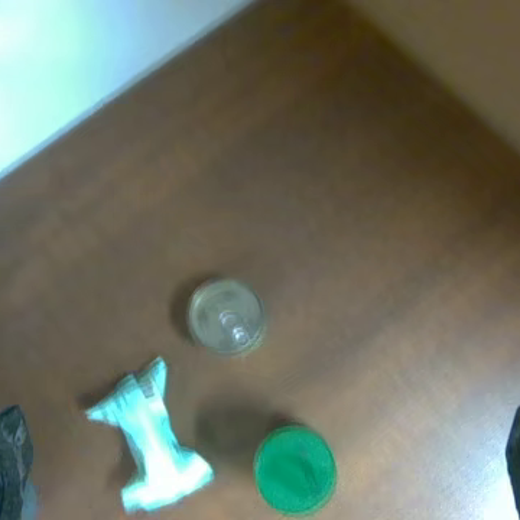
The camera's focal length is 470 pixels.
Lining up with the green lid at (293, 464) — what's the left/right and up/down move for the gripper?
Roughly 1.7 cm to the right and 23.4 cm down.

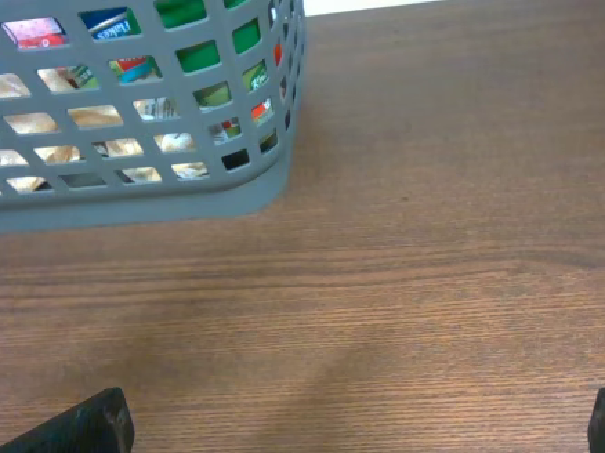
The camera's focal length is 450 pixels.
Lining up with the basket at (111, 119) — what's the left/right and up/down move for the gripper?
Roughly 14.3 cm to the left and 3.2 cm up.

